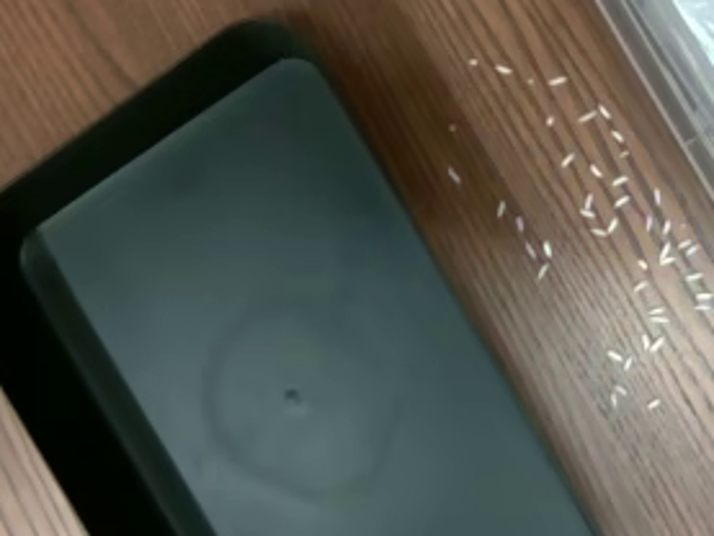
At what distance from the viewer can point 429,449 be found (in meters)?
0.354

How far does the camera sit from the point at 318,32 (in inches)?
13.65

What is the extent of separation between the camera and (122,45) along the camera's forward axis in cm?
36.8

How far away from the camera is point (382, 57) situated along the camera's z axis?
1.120 feet

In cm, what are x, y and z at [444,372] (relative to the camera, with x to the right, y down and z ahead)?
(3.7, 4.3, 34.9)

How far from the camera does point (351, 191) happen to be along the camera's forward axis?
1.145 feet

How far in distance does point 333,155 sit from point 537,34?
0.310 ft

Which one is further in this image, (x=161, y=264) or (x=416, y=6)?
(x=161, y=264)

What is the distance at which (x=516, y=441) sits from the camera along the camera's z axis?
34.5cm

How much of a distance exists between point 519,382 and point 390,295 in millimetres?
64

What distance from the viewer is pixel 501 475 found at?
34.7cm

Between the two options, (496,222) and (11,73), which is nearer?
(496,222)

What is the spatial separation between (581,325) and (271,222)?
13.5 cm

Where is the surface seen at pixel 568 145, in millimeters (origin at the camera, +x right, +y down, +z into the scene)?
(83, -48, 328)

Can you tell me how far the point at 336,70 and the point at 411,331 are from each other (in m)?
0.112

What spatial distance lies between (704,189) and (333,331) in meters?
0.159

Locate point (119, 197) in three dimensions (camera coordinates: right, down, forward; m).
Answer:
(-0.106, -0.032, 0.375)

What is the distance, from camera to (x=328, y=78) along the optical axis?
0.346m

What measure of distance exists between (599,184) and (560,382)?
0.081 meters

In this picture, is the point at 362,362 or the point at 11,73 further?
the point at 11,73

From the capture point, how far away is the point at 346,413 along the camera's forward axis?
361 millimetres

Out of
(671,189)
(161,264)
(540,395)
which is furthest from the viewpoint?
(161,264)

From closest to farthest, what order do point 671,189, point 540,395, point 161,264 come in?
point 671,189, point 540,395, point 161,264
